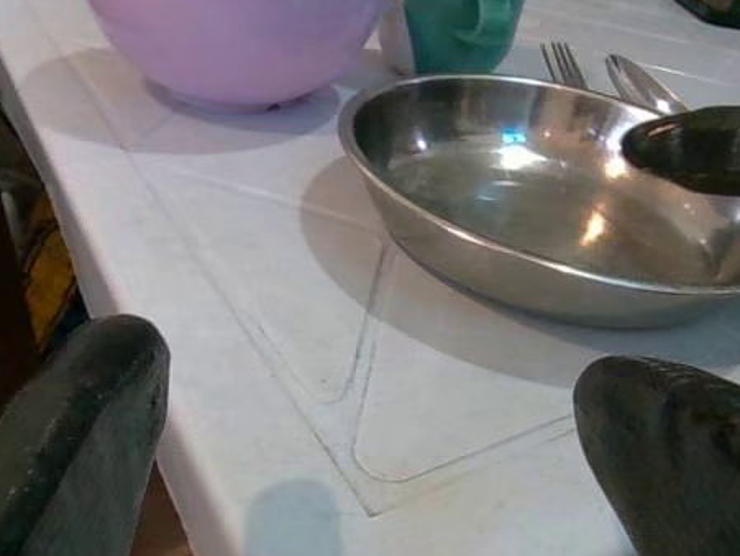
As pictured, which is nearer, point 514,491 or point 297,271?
point 514,491

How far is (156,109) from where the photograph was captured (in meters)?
0.303

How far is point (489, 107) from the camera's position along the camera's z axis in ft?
0.962

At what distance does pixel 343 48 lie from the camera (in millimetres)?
289

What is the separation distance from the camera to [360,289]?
21.1 cm

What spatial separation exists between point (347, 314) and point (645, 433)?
4.83 inches

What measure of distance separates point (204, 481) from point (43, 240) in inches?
28.81

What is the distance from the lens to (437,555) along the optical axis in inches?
5.36

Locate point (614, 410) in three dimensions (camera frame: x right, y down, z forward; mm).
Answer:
(34, 18, 93)

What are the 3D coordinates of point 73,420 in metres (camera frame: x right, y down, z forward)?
(-0.030, 0.015, 0.066)

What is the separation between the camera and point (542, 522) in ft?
0.483

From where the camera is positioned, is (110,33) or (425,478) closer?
(425,478)

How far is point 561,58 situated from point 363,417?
1.174 ft

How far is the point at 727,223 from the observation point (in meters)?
0.253

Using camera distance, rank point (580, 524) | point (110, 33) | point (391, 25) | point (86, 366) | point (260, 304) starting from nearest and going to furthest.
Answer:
point (86, 366)
point (580, 524)
point (260, 304)
point (110, 33)
point (391, 25)

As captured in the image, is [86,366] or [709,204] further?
[709,204]

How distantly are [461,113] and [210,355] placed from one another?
16.5 centimetres

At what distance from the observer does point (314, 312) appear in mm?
198

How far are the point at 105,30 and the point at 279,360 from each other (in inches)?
7.40

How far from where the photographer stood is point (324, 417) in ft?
0.536

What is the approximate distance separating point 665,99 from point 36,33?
1.109 feet

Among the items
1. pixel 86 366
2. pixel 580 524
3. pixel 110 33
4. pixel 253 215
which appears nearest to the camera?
pixel 86 366

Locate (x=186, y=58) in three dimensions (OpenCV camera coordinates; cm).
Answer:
(-7.4, -8.8, 27.0)
